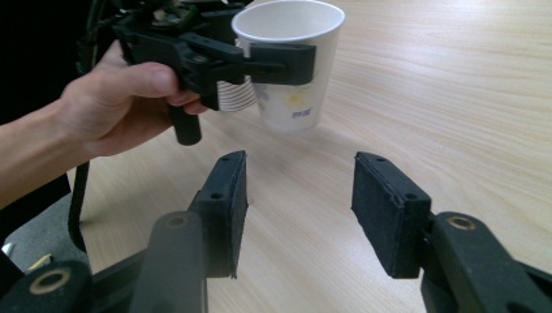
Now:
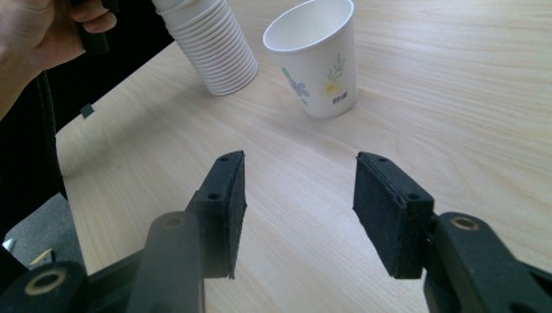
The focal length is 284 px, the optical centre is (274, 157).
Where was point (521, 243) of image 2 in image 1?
hidden
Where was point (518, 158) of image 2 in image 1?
[528, 187]
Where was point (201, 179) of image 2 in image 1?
hidden
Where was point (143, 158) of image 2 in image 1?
[152, 171]
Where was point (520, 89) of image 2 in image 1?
[527, 117]
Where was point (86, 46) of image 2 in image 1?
moved
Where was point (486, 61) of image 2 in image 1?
[493, 88]
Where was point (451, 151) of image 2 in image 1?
[460, 178]
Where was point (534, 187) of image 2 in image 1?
[544, 217]
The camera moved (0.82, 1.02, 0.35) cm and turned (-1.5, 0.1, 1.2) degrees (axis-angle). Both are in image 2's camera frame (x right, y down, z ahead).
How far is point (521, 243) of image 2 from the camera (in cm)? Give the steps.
Same point in image 1: hidden, so can't triangulate
Depth ≈ 14.7 cm
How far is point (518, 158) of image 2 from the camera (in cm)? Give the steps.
Same point in image 1: (528, 187)
Lens distortion: small
Corrected for the turn = (528, 187) rotated by (1.5, -0.1, -1.2) degrees = (527, 174)
Shift in y = 174 − 158 = 16 px
Pixels from centre = 174 − 157 = 17 px
Depth = (focal length × move down − pixels from centre × move ahead) / shift = (284 × 1.02 − 17 × 0.35) / 16 = (289.68 − 5.95) / 16 = 283.73 / 16 = 17.7 cm
